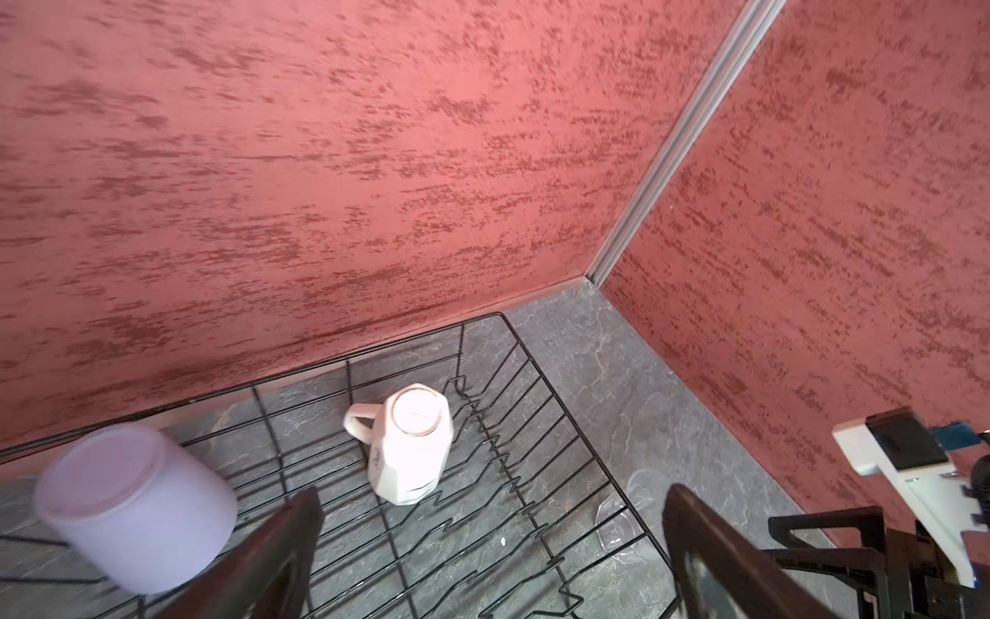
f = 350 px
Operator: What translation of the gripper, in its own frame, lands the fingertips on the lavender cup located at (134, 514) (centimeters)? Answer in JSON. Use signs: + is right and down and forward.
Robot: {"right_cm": -22.0, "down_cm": 11.7, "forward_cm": 8.0}
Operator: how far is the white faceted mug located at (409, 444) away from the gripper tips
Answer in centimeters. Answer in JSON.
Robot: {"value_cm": 23.0}
